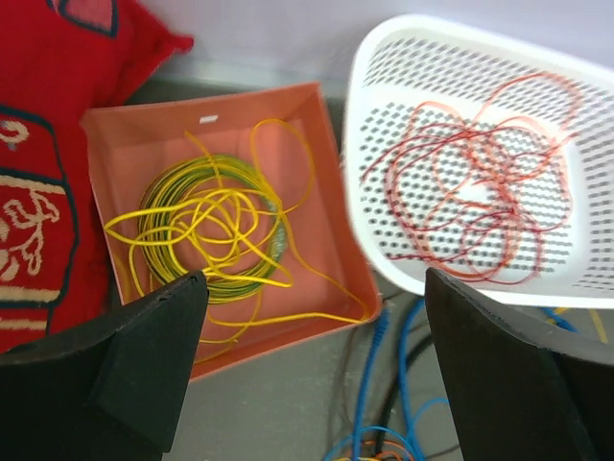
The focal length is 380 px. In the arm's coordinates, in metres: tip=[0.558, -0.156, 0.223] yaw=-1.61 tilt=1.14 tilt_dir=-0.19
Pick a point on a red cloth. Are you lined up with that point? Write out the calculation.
Red cloth: at (75, 55)
Going straight down, the gripper lands at: (251, 303)
Error right in the image ≈ -0.124 m
Error up in the image ≈ 0.137 m
Image right, in the arm's axes = (cos(yaw), sin(yaw)) = (cos(-1.61), sin(-1.61)) = (-0.039, -0.999)
Image up, in the arm's axes = (-sin(yaw), cos(yaw)) = (0.999, -0.039)
Move = error right * image right + error up * image up = -0.124 * (-0.039, -0.999) + 0.137 * (0.999, -0.039) = (0.142, 0.119) m
Target = tip + move = (0.558, -0.156) + (0.142, 0.119) = (0.700, -0.037) m
Distance to move = sqrt(0.142^2 + 0.119^2) = 0.185 m
Lined up (within 0.02 m)? 0.185 >= 0.02, so no
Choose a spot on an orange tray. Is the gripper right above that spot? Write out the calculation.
Orange tray: at (137, 141)
Going straight down, the gripper lands at: (251, 303)
Error right in the image ≈ -0.102 m
Error up in the image ≈ 0.131 m
Image right, in the arm's axes = (cos(yaw), sin(yaw)) = (cos(-1.61), sin(-1.61)) = (-0.039, -0.999)
Image up, in the arm's axes = (-sin(yaw), cos(yaw)) = (0.999, -0.039)
Move = error right * image right + error up * image up = -0.102 * (-0.039, -0.999) + 0.131 * (0.999, -0.039) = (0.135, 0.097) m
Target = tip + move = (0.558, -0.156) + (0.135, 0.097) = (0.693, -0.059) m
Distance to move = sqrt(0.135^2 + 0.097^2) = 0.166 m
Lined up (within 0.02 m)? 0.166 >= 0.02, so no
